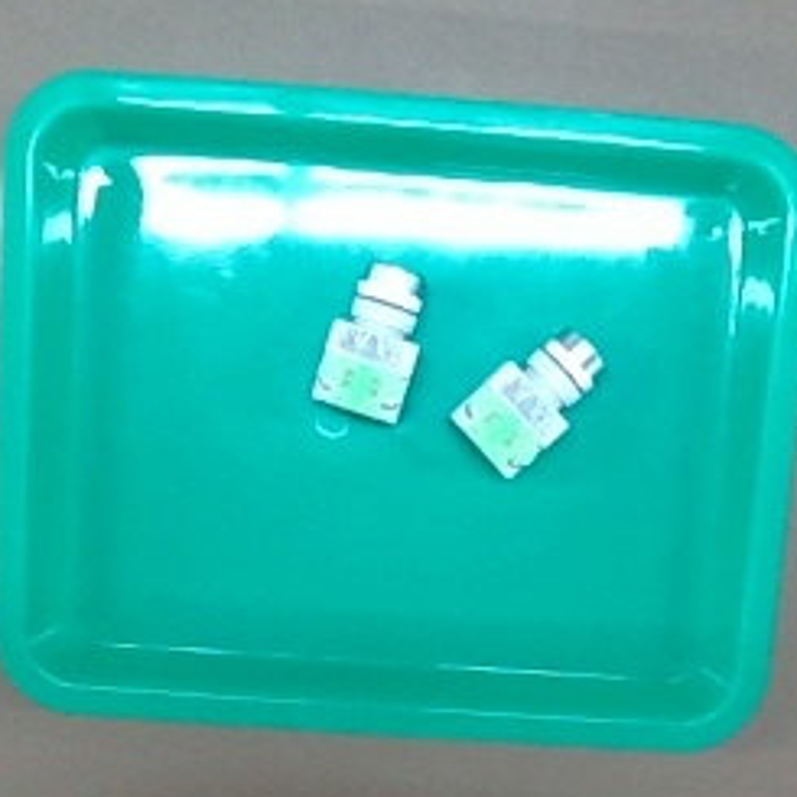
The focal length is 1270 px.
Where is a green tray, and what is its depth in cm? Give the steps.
Position in the image: (222, 548)
Endpoints: (371, 730), (417, 97)
Size in the image = √((417 − 371)² + (730 − 97)²) = 635 px
Physical size ≈ 26.3 cm
Distance from the camera = focal length × physical size ÷ size in the image = 1270 × 26.3 ÷ 635 = 52.6 cm
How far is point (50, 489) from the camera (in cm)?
53.5
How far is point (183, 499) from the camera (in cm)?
55.4
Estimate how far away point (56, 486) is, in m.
0.54
